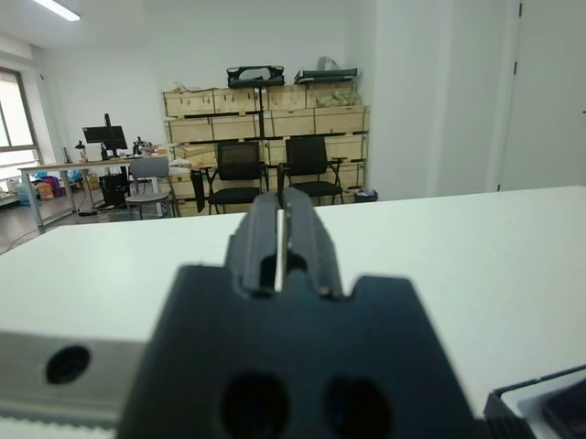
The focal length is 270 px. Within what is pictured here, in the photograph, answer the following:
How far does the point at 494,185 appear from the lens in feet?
7.955

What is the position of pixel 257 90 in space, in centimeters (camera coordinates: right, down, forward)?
(-18.4, -125.2, 258.2)

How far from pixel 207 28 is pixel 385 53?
179.5cm

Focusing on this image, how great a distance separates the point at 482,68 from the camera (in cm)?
216.9

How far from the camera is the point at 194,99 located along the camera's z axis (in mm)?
2623

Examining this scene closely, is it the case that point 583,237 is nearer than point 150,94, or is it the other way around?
point 583,237

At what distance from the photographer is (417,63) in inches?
87.66

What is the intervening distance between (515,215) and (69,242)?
3.070 feet

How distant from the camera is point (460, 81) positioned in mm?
2222

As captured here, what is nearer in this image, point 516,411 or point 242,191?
point 516,411

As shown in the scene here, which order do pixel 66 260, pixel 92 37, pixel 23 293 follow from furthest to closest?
pixel 92 37 → pixel 66 260 → pixel 23 293

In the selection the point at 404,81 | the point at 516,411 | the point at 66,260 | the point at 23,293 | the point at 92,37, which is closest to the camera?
the point at 516,411

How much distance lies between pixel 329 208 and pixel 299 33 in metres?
2.762

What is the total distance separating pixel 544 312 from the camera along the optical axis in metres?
0.265

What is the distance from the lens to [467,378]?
0.661 ft

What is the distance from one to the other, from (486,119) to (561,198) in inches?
82.35

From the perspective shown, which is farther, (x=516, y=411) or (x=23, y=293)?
(x=23, y=293)

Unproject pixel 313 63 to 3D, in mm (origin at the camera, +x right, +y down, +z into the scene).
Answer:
(382, -1647, 2822)

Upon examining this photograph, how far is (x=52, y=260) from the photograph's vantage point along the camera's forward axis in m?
0.478

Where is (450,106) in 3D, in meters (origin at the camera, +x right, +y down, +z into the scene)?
(1.477, -0.973, 2.286)

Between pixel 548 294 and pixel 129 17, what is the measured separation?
4.461 meters

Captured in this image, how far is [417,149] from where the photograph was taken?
95.66 inches

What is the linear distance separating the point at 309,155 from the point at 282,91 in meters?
0.718
